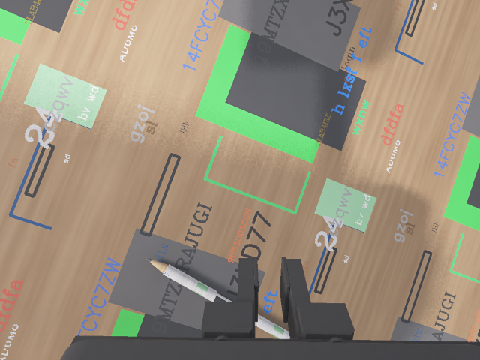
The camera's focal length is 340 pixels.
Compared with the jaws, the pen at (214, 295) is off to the left.
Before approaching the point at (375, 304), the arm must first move 3 inches right and 3 inches down.
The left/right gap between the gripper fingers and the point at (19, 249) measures 6 inches left.
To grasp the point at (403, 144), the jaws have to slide right.
